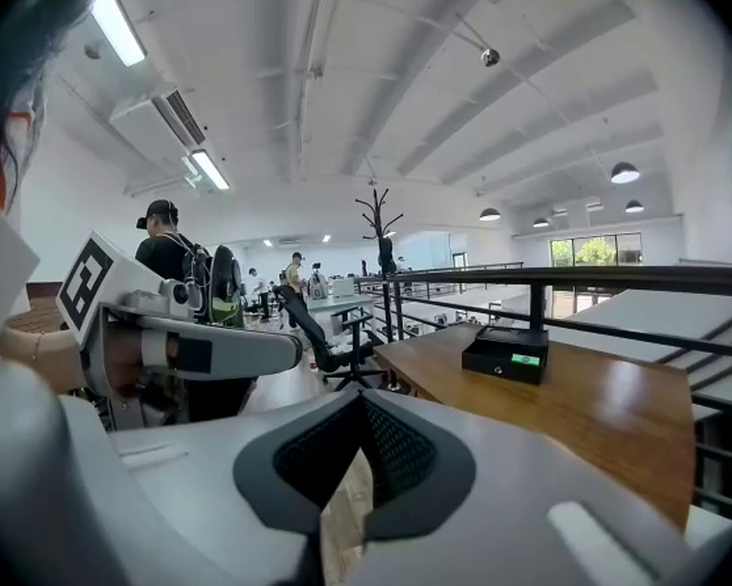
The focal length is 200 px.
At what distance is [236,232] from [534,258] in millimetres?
7742

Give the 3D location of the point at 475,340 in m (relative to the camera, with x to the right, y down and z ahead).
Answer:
(0.377, 0.162, 0.623)

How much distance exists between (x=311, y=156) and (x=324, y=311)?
299.4cm

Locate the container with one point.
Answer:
[509,353]

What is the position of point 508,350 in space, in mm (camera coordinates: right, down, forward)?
(457, 184, 544)

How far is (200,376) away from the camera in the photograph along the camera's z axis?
94 millimetres

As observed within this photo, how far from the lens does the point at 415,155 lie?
361.2 centimetres

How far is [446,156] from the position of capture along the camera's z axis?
3.635 meters

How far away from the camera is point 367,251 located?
207.24 inches

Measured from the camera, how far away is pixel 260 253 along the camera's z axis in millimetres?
4679

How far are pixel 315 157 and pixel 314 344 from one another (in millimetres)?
3477

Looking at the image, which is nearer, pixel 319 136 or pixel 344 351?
pixel 344 351

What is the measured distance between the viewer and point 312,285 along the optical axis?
2888mm

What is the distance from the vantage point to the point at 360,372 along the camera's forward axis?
1.696 metres

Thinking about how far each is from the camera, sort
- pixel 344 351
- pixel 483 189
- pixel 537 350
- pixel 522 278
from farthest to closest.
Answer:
pixel 483 189, pixel 344 351, pixel 522 278, pixel 537 350

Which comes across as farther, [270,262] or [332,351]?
[270,262]

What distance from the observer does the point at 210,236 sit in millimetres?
3446

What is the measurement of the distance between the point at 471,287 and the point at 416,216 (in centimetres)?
246.9
